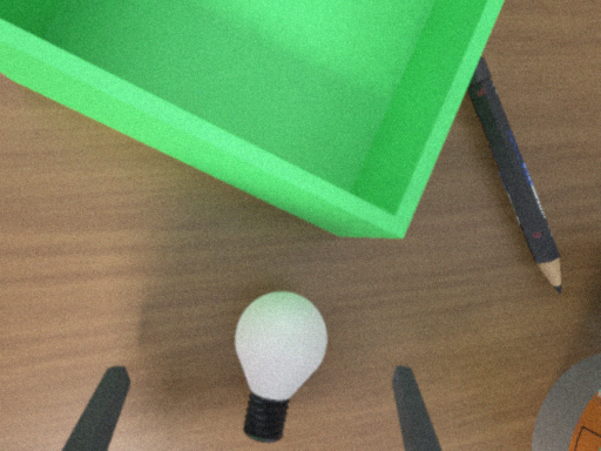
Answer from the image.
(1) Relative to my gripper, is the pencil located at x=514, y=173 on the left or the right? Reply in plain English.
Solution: Horizontally, the pencil located at x=514, y=173 is offset from the gripper to the right.
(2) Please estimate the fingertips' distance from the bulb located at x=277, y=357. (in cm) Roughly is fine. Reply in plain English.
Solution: Straight-line range from the fingertips to the bulb located at x=277, y=357: 1 centimetre.
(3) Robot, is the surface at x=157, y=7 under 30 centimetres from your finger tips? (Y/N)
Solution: Y
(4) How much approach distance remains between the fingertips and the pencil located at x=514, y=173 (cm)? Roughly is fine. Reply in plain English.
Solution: Counting only the direction the gripper points, the pencil located at x=514, y=173 is ahead of the jaw tips by 6 centimetres.
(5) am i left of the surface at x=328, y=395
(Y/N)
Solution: Y
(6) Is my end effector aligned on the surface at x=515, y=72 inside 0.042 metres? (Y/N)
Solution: N
